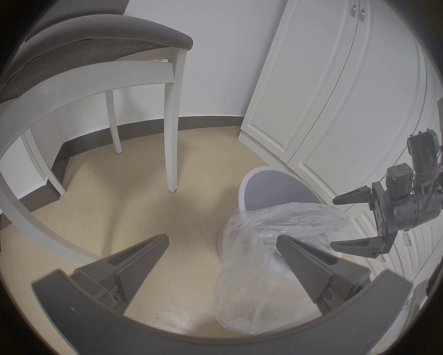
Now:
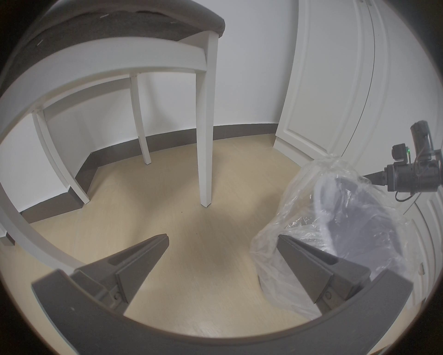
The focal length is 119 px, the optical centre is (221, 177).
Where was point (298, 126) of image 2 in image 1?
[261, 122]
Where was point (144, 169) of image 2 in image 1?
[115, 159]
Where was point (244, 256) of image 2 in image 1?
[205, 231]
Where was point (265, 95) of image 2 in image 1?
[235, 90]
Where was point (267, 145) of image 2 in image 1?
[232, 137]
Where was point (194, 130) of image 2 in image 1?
[162, 122]
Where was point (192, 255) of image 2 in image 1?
[163, 233]
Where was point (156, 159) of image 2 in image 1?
[126, 147]
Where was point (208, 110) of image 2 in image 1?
[174, 113]
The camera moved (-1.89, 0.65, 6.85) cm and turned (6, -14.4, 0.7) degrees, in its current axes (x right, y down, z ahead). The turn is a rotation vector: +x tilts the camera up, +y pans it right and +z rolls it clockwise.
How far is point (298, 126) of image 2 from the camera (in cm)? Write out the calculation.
Same point in image 1: (261, 122)
Lens distortion: too large to triangulate
Estimated depth ≈ 53.6 cm
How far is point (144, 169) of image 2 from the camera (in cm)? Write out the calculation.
Same point in image 1: (115, 159)
Lens distortion: too large to triangulate
Estimated depth ≈ 48.4 cm
